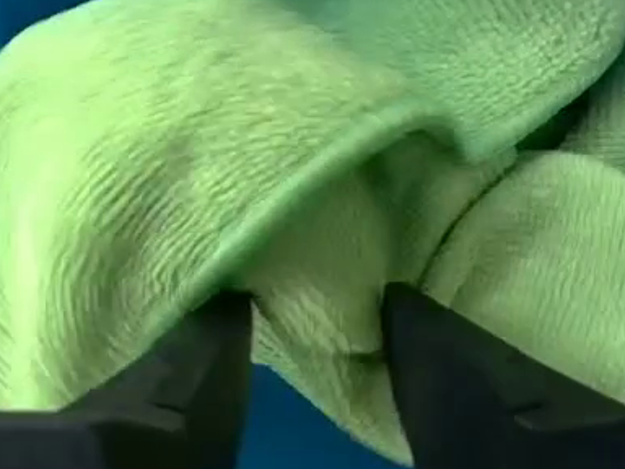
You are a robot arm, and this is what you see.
Query: Give the pixel coordinates of the green towel.
Result: <288, 165>
